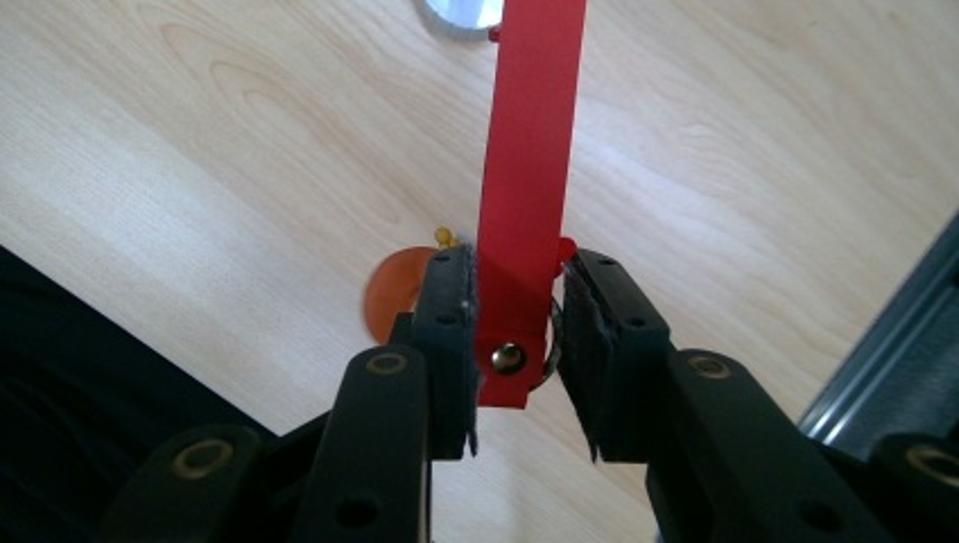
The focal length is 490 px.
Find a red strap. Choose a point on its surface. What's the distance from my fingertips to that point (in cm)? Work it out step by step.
Where the fingertips would meet: pixel (517, 309), depth ≈ 11.2 cm
Red strap: pixel (541, 30), depth ≈ 8.3 cm
Forward = object depth - fingertip depth = 8.3 - 11.2 = -2.9 cm
Right of the fingertips ≈ 0.2 cm
Down from the fingertips ≈ -4.9 cm
Distance = sqrt(forward^2 + right^2 + down^2) = sqrt((-2.9)^2 + 0.2^2 + (-4.9)^2) = 5.7 cm
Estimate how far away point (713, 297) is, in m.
0.300
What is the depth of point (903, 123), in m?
0.309
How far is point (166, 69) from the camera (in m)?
0.252
